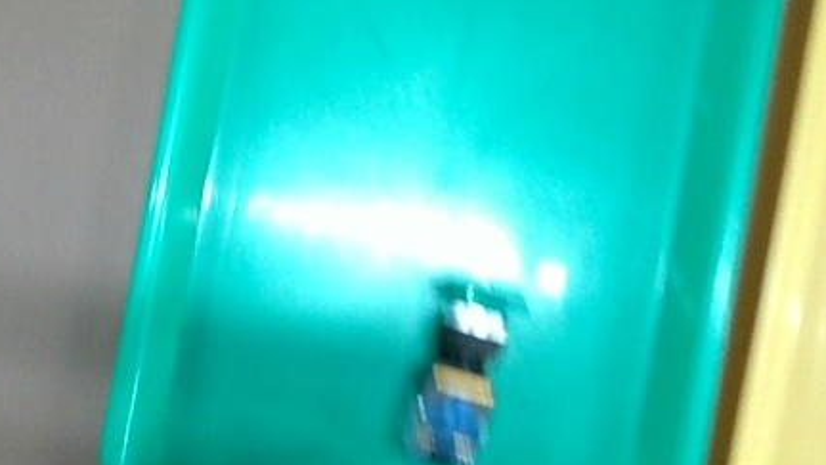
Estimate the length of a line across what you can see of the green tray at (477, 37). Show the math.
Real size ≈ 24.7 cm
Edge pixels: (164, 126), (744, 228)
Size in pixels = √((744 - 164)² + (228 - 126)²) = 589 px
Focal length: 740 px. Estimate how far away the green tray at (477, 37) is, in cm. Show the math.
Distance = focal length × real size / size in pixels = 740 × 24.7 / 589 = 31.0 cm
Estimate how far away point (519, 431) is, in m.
0.331
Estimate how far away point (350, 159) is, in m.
0.336
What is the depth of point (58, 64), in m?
0.340
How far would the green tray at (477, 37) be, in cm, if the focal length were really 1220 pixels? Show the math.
Distance = focal length × real size / size in pixels = 1220 × 24.7 / 589 = 51.2 cm
